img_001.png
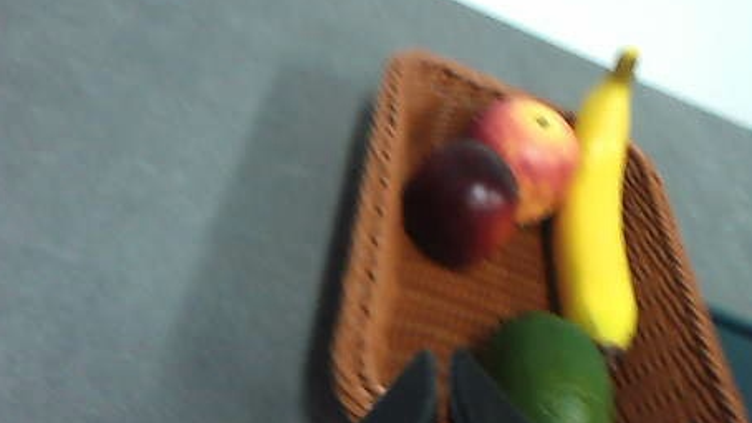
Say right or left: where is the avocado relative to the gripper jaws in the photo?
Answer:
right
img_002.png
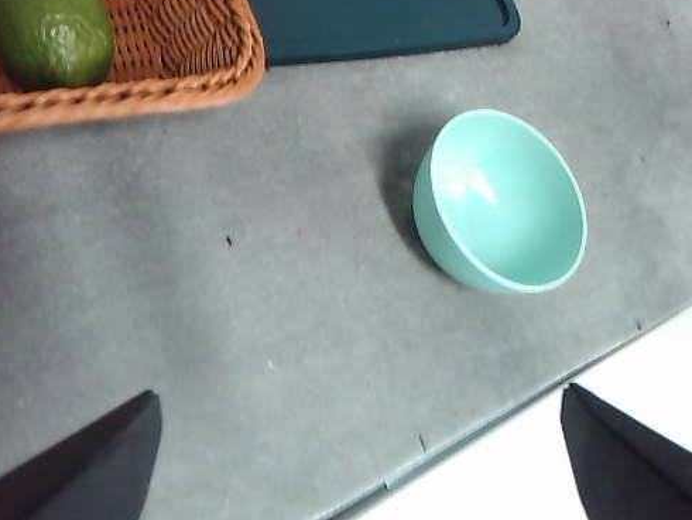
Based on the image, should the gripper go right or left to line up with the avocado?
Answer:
left
